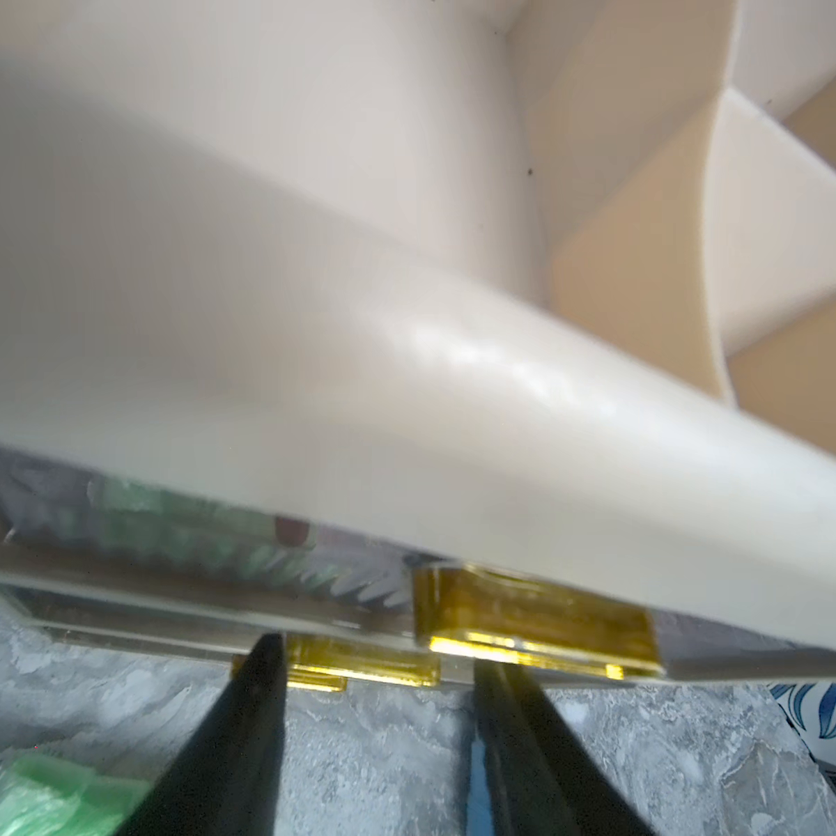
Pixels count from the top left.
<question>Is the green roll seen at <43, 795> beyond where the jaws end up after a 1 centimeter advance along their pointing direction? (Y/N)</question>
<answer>Y</answer>
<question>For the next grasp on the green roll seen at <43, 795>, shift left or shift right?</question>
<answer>left</answer>
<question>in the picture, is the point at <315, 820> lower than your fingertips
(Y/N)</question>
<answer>Y</answer>
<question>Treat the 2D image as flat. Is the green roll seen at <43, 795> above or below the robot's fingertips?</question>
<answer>below</answer>
